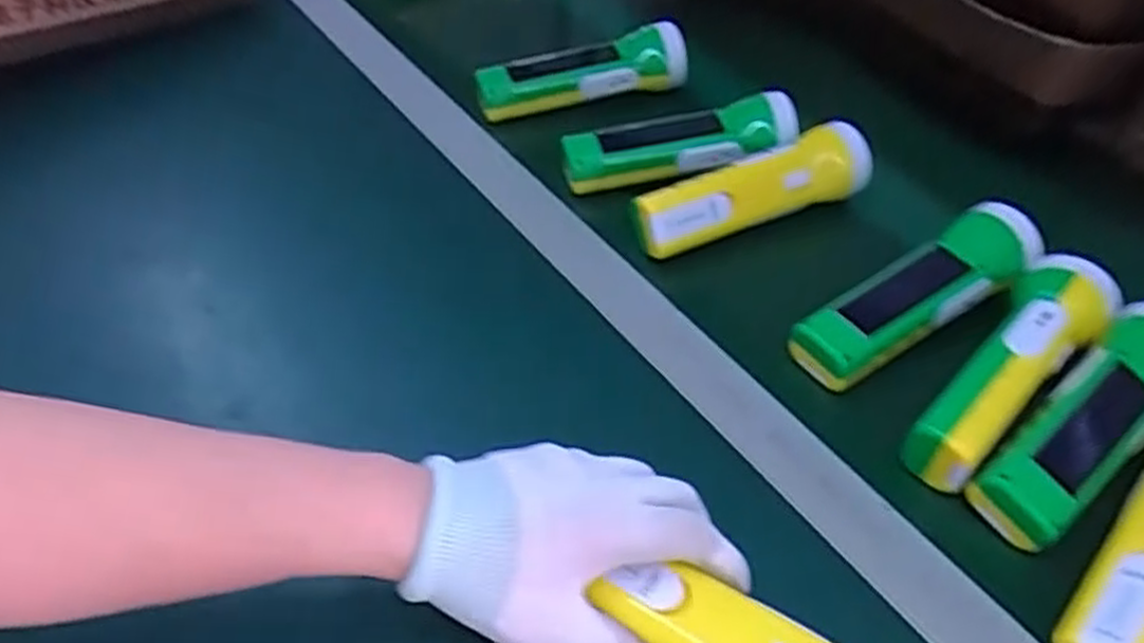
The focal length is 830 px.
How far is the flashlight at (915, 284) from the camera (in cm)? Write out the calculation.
Edges: (804, 370), (1032, 220)
True span ≈ 16.8 cm
Span in pixels = √((1032 - 804)² + (370 - 220)²) = 273 px
Distance = focal length · true span / span in pixels = 830 · 16.8 / 273 = 51.1 cm
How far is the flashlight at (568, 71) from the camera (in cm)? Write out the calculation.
Edges: (478, 102), (686, 49)
True span ≈ 17.9 cm
Span in pixels = √((686 - 478)² + (102 - 49)²) = 215 px
Distance = focal length · true span / span in pixels = 830 · 17.9 / 215 = 69.1 cm
